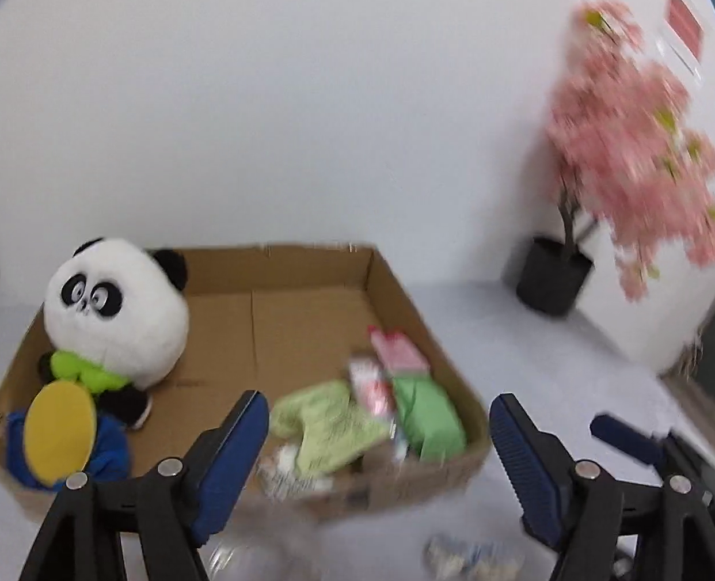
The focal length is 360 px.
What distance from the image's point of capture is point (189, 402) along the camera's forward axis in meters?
0.329

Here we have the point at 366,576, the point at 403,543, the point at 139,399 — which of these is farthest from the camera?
the point at 139,399

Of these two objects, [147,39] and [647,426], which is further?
[647,426]

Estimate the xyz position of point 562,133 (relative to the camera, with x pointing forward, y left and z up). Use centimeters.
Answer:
(44.6, -31.6, 24.7)

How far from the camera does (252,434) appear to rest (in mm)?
100

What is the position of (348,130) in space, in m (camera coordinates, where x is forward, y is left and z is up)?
(0.429, 0.014, 0.208)

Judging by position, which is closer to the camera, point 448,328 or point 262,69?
point 262,69

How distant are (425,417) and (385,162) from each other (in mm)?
340

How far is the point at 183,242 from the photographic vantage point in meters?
0.447

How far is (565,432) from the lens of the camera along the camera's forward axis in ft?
1.154

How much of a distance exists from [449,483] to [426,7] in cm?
54.4

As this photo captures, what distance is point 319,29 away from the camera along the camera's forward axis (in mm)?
341

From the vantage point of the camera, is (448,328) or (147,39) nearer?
(147,39)

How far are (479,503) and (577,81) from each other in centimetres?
61.4

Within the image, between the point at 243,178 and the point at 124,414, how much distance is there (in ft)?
1.024

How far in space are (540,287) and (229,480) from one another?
24.03 inches

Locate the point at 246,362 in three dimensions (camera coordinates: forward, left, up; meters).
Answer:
(0.390, 0.129, -0.082)

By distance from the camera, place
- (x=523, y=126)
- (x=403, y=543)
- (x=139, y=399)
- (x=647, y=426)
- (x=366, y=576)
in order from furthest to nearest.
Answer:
(x=523, y=126)
(x=647, y=426)
(x=139, y=399)
(x=403, y=543)
(x=366, y=576)

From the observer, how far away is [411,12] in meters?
0.350

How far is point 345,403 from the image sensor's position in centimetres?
32.6

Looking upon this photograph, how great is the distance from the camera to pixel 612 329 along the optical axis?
0.938 m

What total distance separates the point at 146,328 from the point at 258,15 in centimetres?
36.2

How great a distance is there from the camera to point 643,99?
26.5 cm
